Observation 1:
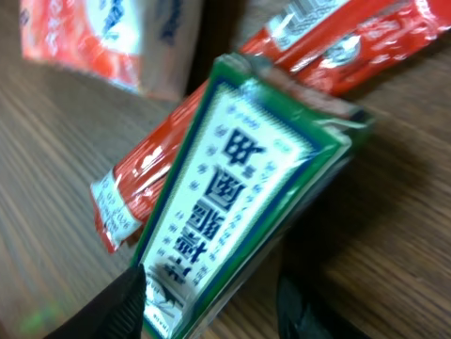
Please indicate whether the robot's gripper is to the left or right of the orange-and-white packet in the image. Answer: Right.
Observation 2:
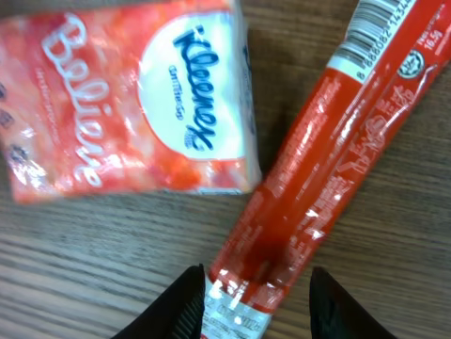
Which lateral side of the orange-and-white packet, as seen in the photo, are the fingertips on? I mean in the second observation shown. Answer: Left.
